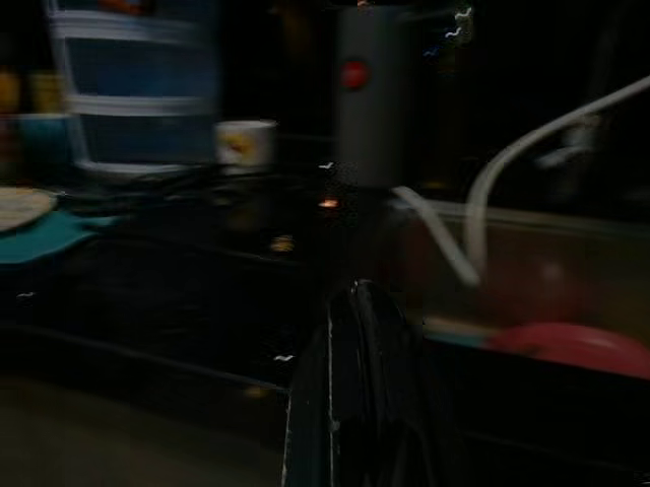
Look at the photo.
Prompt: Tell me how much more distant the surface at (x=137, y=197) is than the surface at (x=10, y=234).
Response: 137 mm

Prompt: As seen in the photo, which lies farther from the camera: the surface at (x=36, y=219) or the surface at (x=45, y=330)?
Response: The surface at (x=36, y=219)

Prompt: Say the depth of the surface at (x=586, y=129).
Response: 549 mm

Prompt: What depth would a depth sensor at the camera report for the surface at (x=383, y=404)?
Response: 69 mm

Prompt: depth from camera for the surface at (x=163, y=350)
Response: 238 mm

